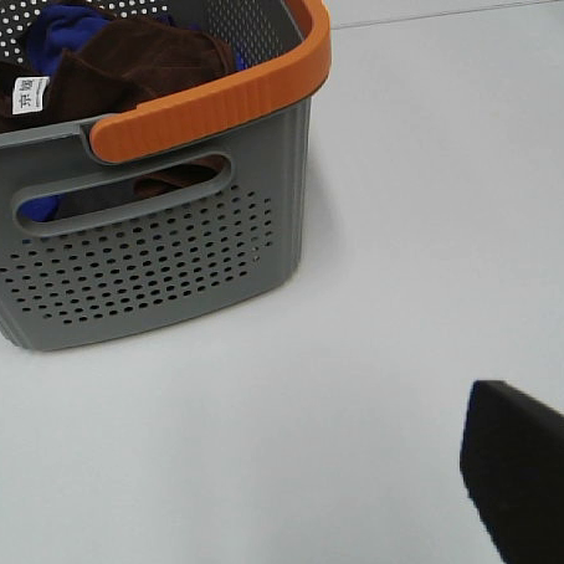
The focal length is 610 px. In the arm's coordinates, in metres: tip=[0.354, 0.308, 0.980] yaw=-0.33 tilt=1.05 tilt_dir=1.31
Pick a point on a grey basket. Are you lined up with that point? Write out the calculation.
Grey basket: at (123, 270)
Spot straight below the gripper: below the picture
Error right in the picture ≈ -0.076 m
Error up in the picture ≈ 0.190 m
Picture right, in the arm's axes = (cos(yaw), sin(yaw)) = (cos(-0.33), sin(-0.33)) = (0.946, -0.324)
Picture up, in the arm's axes = (-sin(yaw), cos(yaw)) = (0.324, 0.946)
Move = error right * picture right + error up * picture up = -0.076 * (0.946, -0.324) + 0.190 * (0.324, 0.946) = (-0.010, 0.204) m
Goal = tip + move = (0.354, 0.308) + (-0.010, 0.204) = (0.344, 0.512) m
Distance to move = sqrt((-0.010)^2 + 0.204^2) = 0.204 m
Lined up (within 0.02 m)? 0.204 >= 0.02, so no
